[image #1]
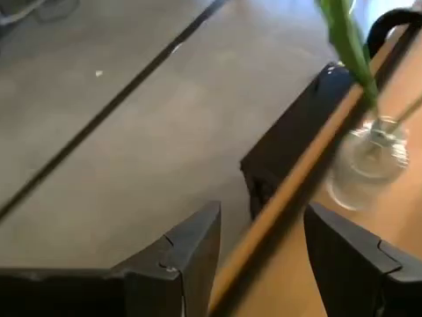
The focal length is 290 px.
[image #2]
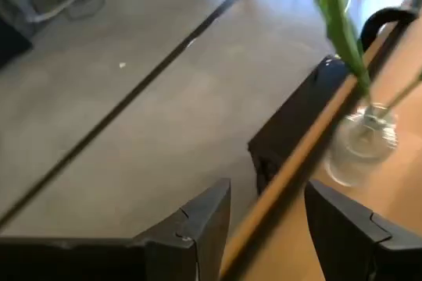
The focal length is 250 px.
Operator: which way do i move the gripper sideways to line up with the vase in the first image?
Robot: Right.
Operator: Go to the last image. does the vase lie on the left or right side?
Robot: Right.
